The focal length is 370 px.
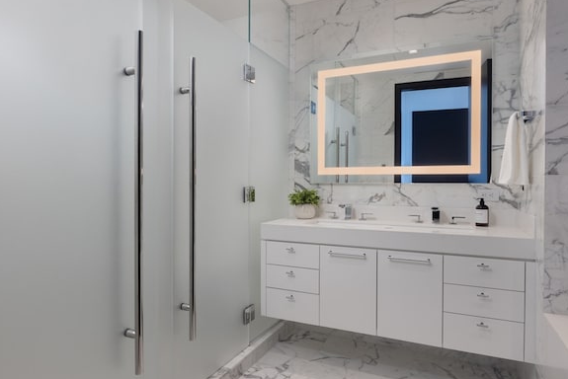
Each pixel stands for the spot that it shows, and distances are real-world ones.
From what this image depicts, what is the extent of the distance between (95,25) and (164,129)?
1.48ft

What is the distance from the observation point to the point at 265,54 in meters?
2.37

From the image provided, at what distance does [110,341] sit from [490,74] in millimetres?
2334

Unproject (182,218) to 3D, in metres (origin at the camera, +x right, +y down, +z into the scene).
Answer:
(-0.46, 0.13, 1.66)

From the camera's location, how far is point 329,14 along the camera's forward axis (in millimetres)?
2588

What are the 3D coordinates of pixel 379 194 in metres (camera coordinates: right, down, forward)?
(0.63, 0.04, 2.44)

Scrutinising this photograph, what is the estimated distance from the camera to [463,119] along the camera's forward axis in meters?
2.20

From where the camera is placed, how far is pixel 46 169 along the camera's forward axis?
1116mm

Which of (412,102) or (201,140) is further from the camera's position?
(412,102)

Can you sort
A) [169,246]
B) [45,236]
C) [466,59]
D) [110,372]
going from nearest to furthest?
[45,236], [110,372], [169,246], [466,59]

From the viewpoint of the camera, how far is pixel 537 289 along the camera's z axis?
1564mm

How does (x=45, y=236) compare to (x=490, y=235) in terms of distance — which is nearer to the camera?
(x=45, y=236)

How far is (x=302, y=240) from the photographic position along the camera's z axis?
2.09 m

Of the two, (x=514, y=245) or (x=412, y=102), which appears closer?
(x=514, y=245)

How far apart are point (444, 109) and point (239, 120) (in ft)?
4.09

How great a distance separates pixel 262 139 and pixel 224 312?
3.50 ft

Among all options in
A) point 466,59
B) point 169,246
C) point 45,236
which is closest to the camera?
point 45,236

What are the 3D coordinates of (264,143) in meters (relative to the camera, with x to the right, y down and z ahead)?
(-0.13, -0.30, 2.37)

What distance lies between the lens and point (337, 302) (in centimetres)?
202

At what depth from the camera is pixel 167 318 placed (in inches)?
62.2

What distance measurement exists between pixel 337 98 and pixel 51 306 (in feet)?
6.75

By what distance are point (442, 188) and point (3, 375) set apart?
2.22 metres

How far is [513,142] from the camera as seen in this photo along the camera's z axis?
1743 mm
